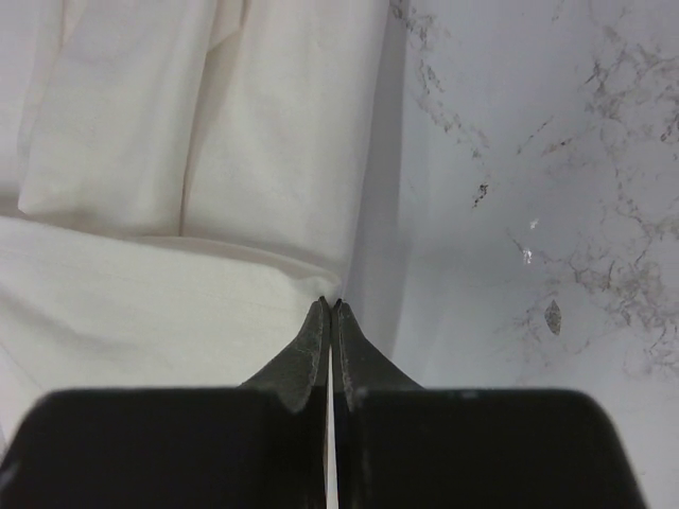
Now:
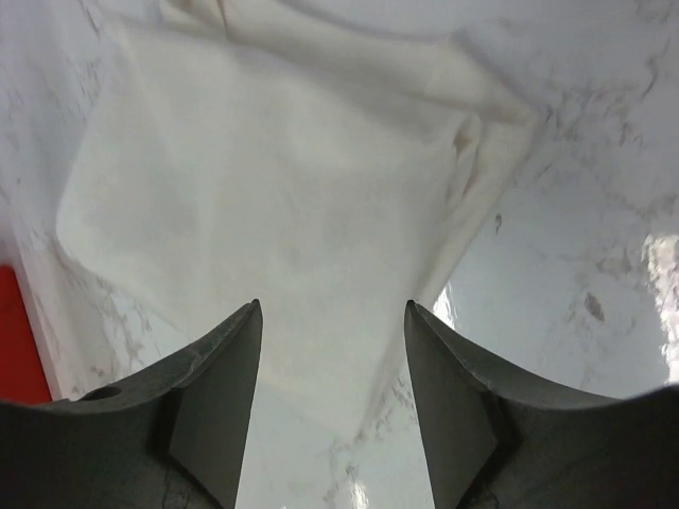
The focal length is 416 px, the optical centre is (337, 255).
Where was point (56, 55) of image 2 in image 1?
out of view
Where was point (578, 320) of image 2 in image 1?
[532, 327]
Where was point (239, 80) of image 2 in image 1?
out of view
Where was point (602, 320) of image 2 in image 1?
[556, 333]
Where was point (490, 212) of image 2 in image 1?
[476, 178]
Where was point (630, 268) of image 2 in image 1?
[609, 287]
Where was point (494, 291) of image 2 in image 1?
[449, 273]
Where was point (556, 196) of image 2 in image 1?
[561, 182]
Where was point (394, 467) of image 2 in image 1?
hidden
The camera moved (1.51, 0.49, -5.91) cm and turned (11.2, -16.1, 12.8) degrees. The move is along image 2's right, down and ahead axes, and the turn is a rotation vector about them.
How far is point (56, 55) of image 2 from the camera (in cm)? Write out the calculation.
Match in image 1: out of view, so can't triangulate
Estimated depth ≈ 37.3 cm
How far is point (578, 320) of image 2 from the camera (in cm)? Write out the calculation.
Match in image 1: (532, 327)
Lens distortion: small
Without the rotation = (532, 327) rotated by (-11.2, 16.1, -12.8) degrees = (743, 366)
Shift in x = 743 − 578 = 165 px
Pixels from centre = 743 − 337 = 406 px
Depth = (focal length × move right − pixels from centre × move ahead) ÷ shift = (416 × 1.51 − 406 × (-5.91)) ÷ 165 = (628.16 − (-2399.46)) ÷ 165 = 3027.62 ÷ 165 = 18.3 cm
